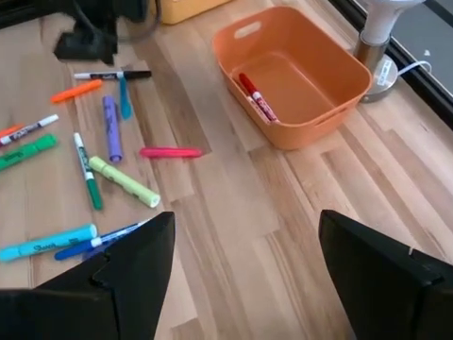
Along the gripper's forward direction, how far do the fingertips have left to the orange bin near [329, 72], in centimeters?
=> About 36.6 cm.
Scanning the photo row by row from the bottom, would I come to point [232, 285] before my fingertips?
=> Yes.
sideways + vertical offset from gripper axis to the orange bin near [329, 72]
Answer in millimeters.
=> 143 mm right, then 33 mm up.
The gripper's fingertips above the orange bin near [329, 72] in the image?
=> No.
